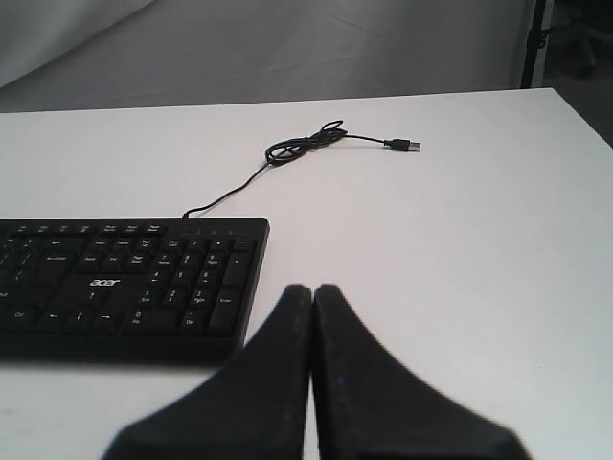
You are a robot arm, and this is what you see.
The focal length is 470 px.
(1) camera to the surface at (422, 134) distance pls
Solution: about 574 mm
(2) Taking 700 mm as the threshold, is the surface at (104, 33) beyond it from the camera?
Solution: yes
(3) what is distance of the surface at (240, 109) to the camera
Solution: about 673 mm
